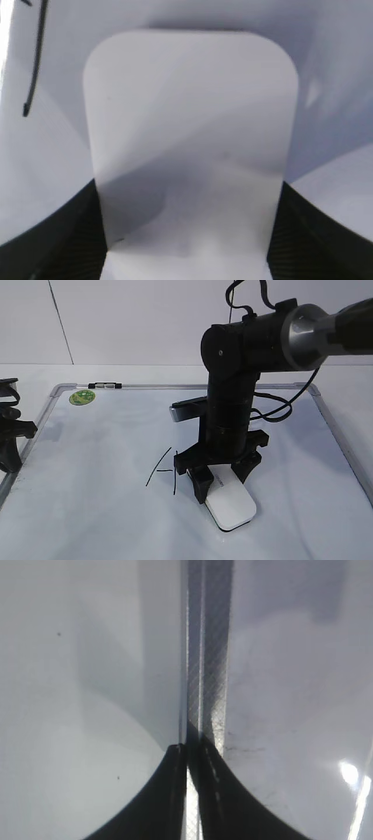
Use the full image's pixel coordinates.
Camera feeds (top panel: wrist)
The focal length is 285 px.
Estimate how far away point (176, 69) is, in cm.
8.0
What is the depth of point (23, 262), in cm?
6.3
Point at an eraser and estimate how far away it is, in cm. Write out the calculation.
Pixel: (192, 129)
Endpoints: (92, 154), (286, 154)
Span in pixels = 286 − 92 = 194 px
Actual span ≈ 6.2 cm
Depth = focal length × actual span ÷ span in pixels = 285 × 6.2 ÷ 194 = 9.1 cm
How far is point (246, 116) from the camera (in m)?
0.084
